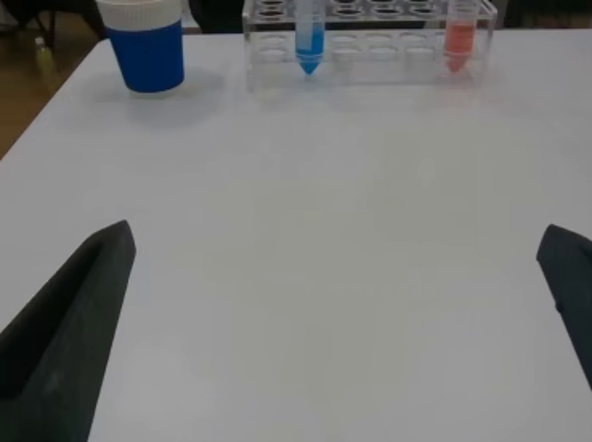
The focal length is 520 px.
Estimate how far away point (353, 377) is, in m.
0.265
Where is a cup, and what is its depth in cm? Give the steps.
Position in the image: (138, 5)
Edge pixels: (109, 39), (181, 34)
Size in the image = √((181 − 109)² + (39 − 34)²) = 72 px
True size ≈ 6.5 cm
Depth = focal length × true size / size in the image = 520 × 6.5 / 72 = 46.9 cm
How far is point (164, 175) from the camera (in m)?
0.405
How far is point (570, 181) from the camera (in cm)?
39.2
